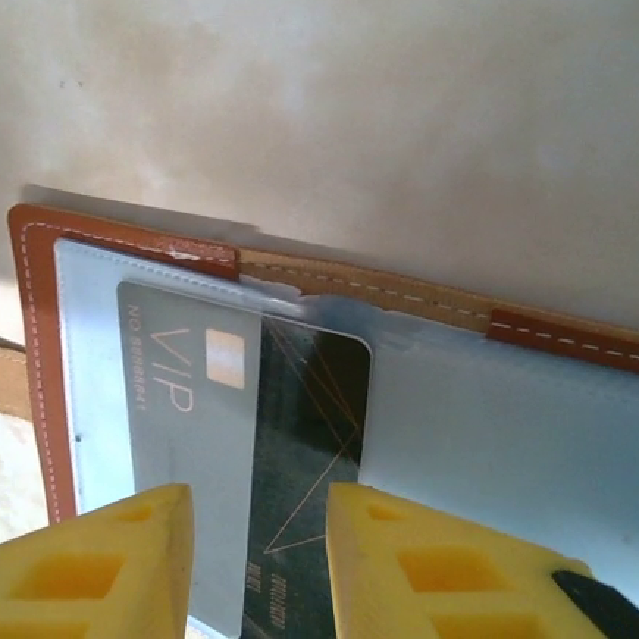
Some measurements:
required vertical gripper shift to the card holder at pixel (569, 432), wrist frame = Up: 1.5 centimetres.
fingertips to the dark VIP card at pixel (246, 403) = Left: 0.3 centimetres, up: 0.5 centimetres and forward: 2.3 centimetres.
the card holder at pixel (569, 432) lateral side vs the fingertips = Right.
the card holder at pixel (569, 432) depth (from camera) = 8.7 centimetres.
